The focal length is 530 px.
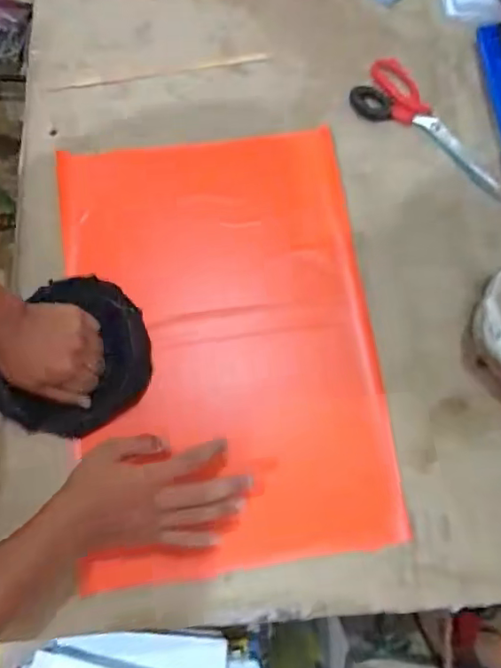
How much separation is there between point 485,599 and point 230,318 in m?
0.379

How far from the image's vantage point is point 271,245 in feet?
2.045

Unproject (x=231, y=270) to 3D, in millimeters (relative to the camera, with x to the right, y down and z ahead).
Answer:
(-23, -80, 620)

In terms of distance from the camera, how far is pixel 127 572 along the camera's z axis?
0.529 meters

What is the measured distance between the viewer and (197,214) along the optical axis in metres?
0.627

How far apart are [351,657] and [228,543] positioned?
261 mm

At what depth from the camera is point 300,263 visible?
24.42 inches

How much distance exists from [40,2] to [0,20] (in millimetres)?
507

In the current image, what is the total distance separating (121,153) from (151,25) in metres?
0.205

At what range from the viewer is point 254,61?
2.212 feet

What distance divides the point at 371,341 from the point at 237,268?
17.9 cm

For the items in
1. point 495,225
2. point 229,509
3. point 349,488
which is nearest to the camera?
point 229,509

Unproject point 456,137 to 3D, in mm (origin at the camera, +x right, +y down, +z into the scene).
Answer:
(263, -256, 664)

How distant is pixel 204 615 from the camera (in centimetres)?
52.3

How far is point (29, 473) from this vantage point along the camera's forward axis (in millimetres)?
550

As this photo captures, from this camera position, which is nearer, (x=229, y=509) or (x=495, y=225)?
(x=229, y=509)

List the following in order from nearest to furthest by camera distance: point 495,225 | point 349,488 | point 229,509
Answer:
point 229,509, point 349,488, point 495,225

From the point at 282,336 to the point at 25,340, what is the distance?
0.882 ft

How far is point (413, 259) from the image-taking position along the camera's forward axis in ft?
2.101

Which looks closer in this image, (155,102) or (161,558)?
(161,558)

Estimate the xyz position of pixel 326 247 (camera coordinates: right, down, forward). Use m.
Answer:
(0.092, -0.108, 0.634)

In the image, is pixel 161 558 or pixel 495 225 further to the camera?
pixel 495 225

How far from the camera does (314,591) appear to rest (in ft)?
1.752
